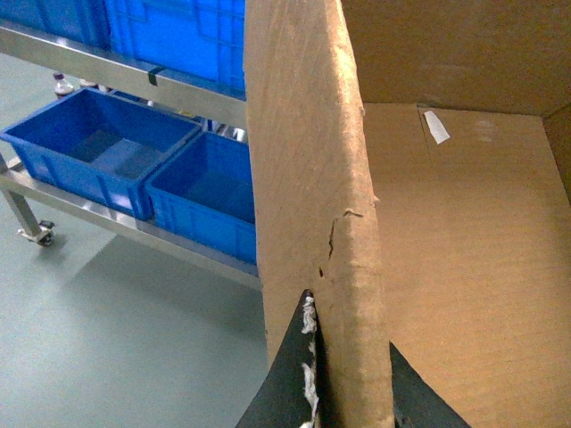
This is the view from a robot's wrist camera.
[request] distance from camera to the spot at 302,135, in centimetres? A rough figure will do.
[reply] 10cm, roughly.
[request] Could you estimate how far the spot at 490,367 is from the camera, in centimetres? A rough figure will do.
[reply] 26cm from the camera.
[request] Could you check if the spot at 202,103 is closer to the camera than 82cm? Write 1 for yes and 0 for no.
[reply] 1
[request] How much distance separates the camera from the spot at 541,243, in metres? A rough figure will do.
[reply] Looks like 0.31m.
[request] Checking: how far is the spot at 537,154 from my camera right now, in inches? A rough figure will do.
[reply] The depth is 14in.
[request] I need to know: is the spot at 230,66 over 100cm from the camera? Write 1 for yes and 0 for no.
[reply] 0
